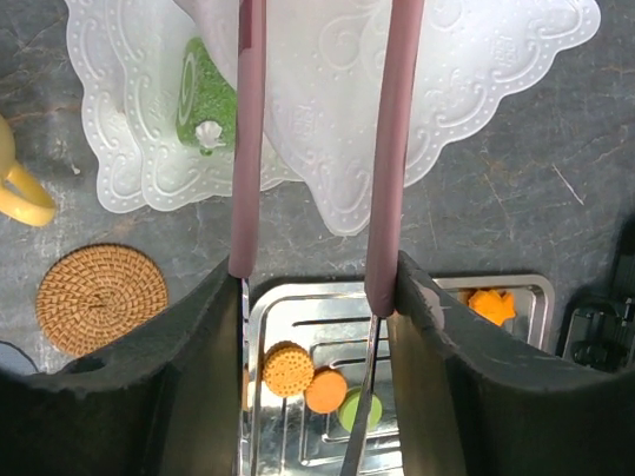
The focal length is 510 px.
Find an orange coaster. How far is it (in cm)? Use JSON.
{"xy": [328, 388], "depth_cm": 49.4}
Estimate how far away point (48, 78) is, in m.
0.377
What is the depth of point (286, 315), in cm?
47.4
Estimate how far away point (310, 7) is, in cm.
17.8
